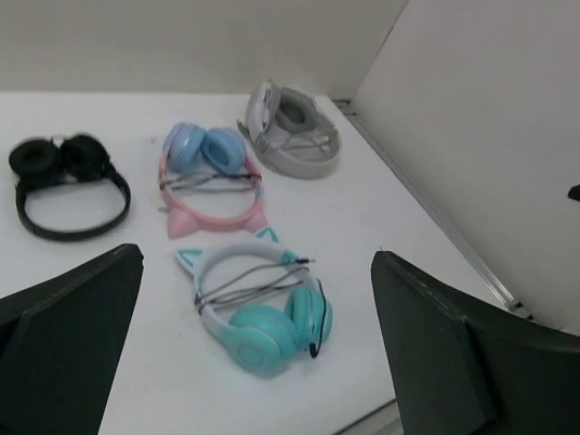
(1) Is the spot at pixel (244,432) more in the foreground than the spot at pixel (391,141)?
Solution: yes
(2) Is the spot at pixel (14,412) more in the foreground than the spot at pixel (365,420)?
Solution: yes
(3) Is the spot at pixel (319,118) more in the foreground than the spot at pixel (80,162)?
Solution: no
